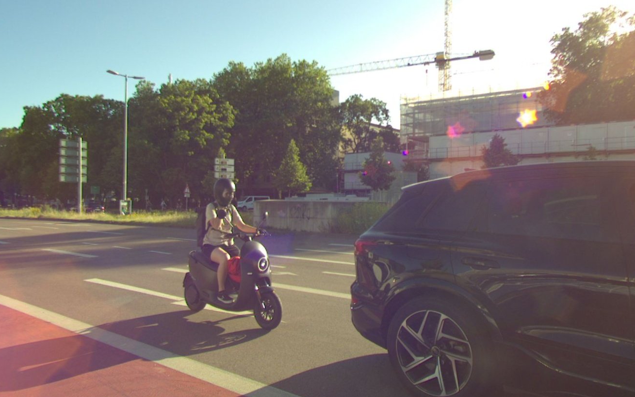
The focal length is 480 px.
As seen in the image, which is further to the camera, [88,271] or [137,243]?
[137,243]

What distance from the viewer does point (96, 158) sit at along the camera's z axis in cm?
7412

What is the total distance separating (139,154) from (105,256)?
167 feet

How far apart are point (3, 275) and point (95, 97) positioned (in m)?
74.6

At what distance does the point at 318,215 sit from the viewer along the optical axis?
16783mm

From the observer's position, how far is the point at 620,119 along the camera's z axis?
48.9 m

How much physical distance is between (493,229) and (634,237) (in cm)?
76

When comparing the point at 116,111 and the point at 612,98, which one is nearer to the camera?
the point at 612,98

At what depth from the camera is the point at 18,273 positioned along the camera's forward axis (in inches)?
376

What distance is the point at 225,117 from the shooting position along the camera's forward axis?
65.6 metres

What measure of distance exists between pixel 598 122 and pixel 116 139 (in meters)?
63.8

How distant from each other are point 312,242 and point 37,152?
261 ft

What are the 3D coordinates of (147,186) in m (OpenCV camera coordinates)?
(-23.75, -1.65, 67.09)

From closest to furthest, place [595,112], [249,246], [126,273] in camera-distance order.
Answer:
[249,246] → [126,273] → [595,112]

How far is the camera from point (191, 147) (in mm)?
65016

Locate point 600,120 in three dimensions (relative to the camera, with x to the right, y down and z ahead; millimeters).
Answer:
(31241, -8369, 53644)

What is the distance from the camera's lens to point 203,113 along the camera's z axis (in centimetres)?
6341

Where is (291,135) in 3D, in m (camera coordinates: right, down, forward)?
(-4.25, -10.07, 78.50)

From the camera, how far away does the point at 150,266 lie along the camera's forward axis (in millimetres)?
10327

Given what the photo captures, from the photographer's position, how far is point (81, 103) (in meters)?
75.7

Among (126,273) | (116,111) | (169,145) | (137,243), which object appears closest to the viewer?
(126,273)

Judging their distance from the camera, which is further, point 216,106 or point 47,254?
point 216,106

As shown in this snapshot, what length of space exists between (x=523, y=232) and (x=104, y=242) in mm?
15711
